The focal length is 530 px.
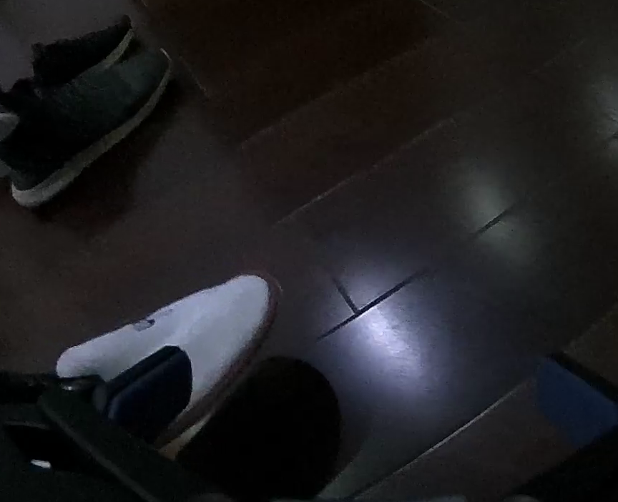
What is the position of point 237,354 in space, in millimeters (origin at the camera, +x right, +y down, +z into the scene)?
(-40, 57, 288)

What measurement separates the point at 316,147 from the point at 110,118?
26.0 cm

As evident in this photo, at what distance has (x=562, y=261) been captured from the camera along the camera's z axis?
0.39 meters

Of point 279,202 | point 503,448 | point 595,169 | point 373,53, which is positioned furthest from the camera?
point 373,53

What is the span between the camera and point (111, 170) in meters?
0.60

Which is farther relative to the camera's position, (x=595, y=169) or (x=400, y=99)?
(x=400, y=99)

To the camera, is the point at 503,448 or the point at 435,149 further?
the point at 435,149

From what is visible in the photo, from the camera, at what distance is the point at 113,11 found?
85.4cm

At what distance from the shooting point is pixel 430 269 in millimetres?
419

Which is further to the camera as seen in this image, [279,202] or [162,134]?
[162,134]

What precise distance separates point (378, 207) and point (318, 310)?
108 mm

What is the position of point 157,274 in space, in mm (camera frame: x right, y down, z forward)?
(-146, 23, 496)

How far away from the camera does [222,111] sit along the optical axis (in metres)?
0.59

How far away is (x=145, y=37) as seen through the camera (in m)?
0.76

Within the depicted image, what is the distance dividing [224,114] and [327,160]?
159mm

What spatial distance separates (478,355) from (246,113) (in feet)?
1.21

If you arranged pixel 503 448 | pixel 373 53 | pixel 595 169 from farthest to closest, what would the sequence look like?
pixel 373 53 → pixel 595 169 → pixel 503 448

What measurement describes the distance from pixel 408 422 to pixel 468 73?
0.36 m

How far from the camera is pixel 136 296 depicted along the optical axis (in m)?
0.49

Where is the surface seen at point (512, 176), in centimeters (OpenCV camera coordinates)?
(17.9, -6.6, 44.1)

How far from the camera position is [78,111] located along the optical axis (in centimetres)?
56.8

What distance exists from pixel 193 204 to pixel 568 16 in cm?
48.1

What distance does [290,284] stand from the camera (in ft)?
1.47
